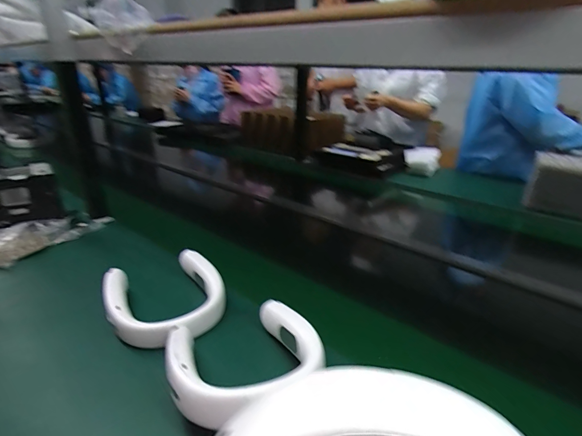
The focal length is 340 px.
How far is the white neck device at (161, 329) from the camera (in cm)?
57.4
